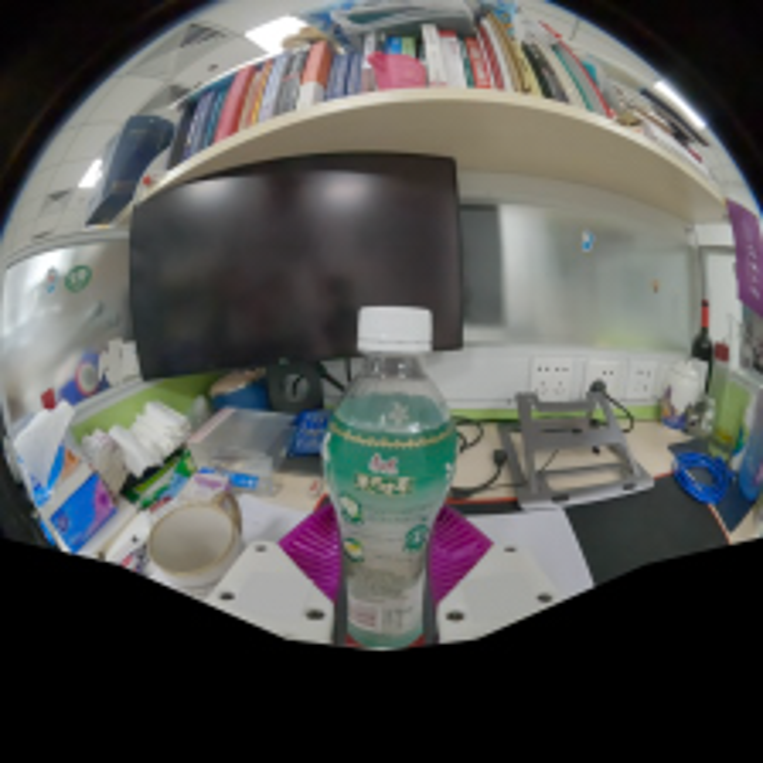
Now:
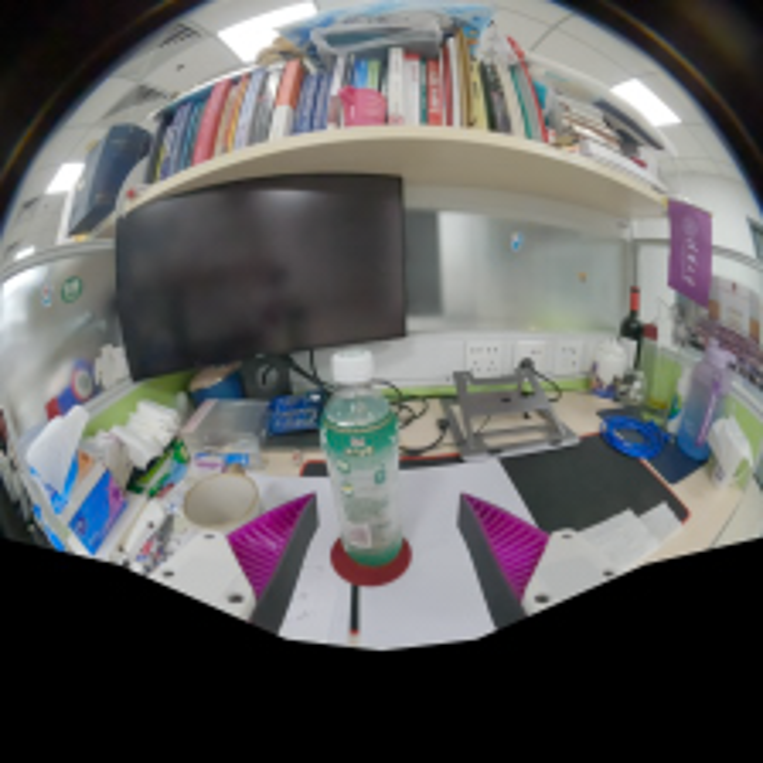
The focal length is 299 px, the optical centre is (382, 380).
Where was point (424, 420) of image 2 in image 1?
[477, 451]
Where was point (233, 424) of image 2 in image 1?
[248, 438]
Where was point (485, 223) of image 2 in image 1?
[549, 219]
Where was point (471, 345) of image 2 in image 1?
[538, 363]
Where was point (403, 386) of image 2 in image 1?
[456, 408]
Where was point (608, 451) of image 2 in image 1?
[679, 496]
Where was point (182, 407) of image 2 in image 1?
[198, 412]
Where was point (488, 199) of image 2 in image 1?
[553, 192]
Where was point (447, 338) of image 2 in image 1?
[510, 353]
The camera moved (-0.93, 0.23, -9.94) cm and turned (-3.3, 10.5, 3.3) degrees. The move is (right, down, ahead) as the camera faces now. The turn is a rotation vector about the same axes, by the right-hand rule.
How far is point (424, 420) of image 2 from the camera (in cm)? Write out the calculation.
In image 1: (477, 451)
Lens distortion: small
Corrected for the turn = (477, 451) rotated by (3.3, -10.5, -3.3) degrees = (422, 427)
Parallax in y = 427 − 420 = 7 px, too small to triangulate
Depth ≈ 57.4 cm
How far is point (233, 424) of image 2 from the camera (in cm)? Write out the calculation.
In image 1: (248, 438)
Lens distortion: too large to triangulate
Depth ≈ 46.1 cm
